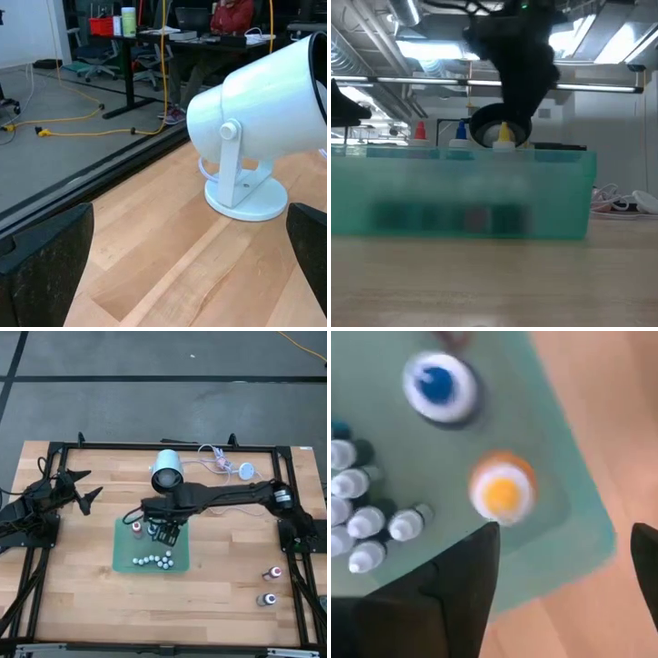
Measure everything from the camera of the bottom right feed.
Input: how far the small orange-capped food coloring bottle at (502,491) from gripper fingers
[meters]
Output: 0.039 m
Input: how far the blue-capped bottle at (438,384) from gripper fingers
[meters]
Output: 0.081 m
